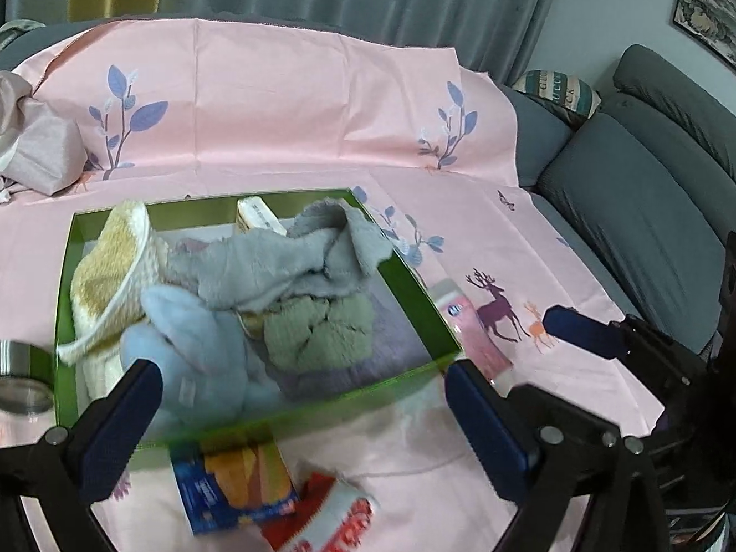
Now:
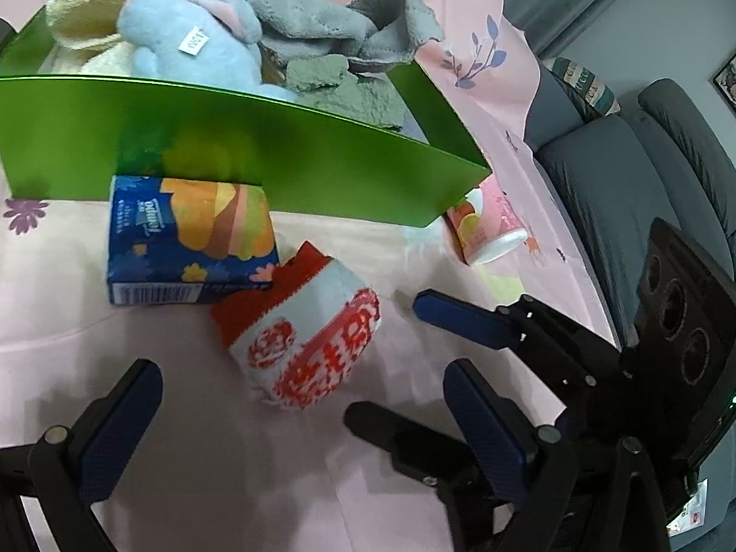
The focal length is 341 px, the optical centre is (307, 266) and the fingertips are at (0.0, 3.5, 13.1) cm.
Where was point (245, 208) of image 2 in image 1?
[265, 468]
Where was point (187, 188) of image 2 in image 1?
[223, 465]
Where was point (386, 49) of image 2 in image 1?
[344, 272]
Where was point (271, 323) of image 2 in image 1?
[297, 542]
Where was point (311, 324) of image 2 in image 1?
[321, 539]
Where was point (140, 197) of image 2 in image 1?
[194, 479]
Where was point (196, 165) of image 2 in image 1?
[222, 441]
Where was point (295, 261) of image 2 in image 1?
[306, 495]
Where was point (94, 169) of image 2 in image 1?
[154, 455]
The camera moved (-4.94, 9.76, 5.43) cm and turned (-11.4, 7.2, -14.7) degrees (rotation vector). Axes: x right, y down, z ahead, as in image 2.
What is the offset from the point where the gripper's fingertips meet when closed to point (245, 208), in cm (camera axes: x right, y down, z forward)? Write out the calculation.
In image 1: (265, 468)
Lens distortion: too large to triangulate
Depth ≈ 14.2 cm
Right of the camera = (x - centre x) × depth / focal length = (245 - 307) × 14.2 / 341 = -2.6 cm
Down from the camera = (y - centre y) × depth / focal length = (208 - 266) × 14.2 / 341 = -2.4 cm
Offset = (right, down, depth) - fingertips = (-2.6, -2.4, 14.2) - (0.0, 3.5, 13.1) = (-2.6, -5.9, 1.1) cm
Would closing now pinch that exact spot? no
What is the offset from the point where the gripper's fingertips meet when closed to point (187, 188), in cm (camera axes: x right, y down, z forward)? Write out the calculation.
In image 1: (223, 465)
Lens distortion: too large to triangulate
Depth ≈ 13.2 cm
Right of the camera ≈ -4.9 cm
Down from the camera ≈ -3.2 cm
Offset = (right, down, depth) - fingertips = (-4.9, -3.2, 13.2) - (0.0, 3.5, 13.1) = (-4.9, -6.7, 0.1) cm
Would closing now pinch that exact spot? no
